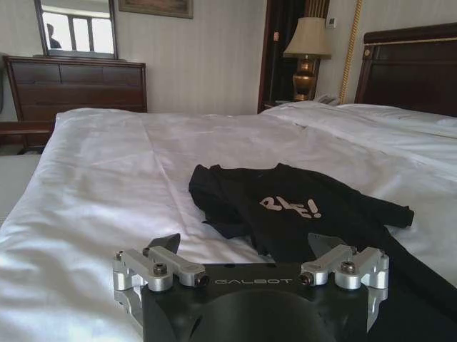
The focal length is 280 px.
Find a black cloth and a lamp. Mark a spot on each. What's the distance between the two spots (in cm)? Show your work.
Black cloth: at (283, 203), depth: about 57.1 cm
Lamp: at (308, 45), depth: about 240.7 cm
Offset in the image plane: about 130.1 cm
Depth offset = 240.7 - 57.1 = 183.6 cm
Distance = sqrt(offset in the image plane^2 + depth offset^2) = sqrt(130.1^2 + 183.6^2) = 225.0 cm
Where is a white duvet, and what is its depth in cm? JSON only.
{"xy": [107, 190], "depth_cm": 58.9}
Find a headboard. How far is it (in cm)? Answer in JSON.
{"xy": [408, 73], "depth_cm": 190.1}
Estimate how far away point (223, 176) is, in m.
0.658
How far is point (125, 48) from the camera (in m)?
3.110
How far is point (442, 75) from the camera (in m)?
1.714
